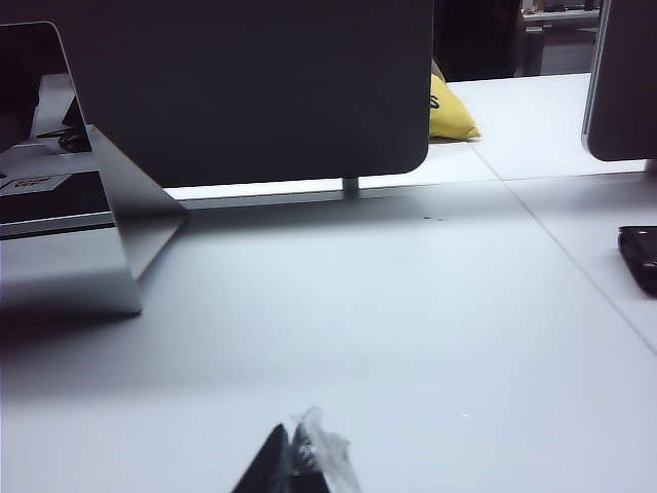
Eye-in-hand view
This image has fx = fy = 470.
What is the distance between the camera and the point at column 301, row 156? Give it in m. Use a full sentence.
The point at column 301, row 156 is at a depth of 0.621 meters.
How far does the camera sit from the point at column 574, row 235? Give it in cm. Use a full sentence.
The point at column 574, row 235 is at a depth of 49.5 centimeters.
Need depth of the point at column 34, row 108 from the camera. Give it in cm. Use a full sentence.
The point at column 34, row 108 sits 32.9 centimeters from the camera.
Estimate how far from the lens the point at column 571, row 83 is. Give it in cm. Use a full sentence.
The range from the camera to the point at column 571, row 83 is 124.3 centimeters.
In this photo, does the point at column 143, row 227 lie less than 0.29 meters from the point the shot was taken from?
no
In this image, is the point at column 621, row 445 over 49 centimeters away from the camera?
no
